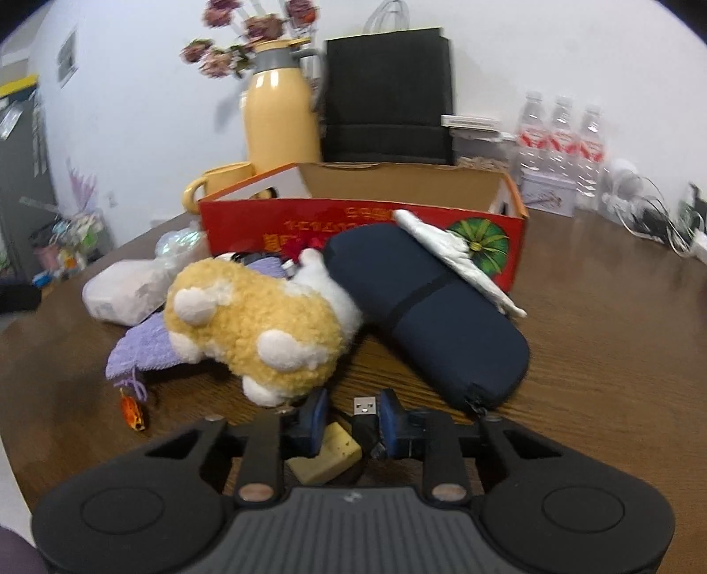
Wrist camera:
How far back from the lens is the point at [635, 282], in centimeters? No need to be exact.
About 28 cm.
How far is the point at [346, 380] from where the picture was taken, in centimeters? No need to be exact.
The depth is 19 cm.
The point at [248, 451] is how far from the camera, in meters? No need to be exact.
Its depth is about 0.07 m.
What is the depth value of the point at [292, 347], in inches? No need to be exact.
I'd say 6 in.
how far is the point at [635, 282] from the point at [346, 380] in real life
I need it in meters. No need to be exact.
About 0.36 m apart.
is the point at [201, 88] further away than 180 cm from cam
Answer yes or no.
no
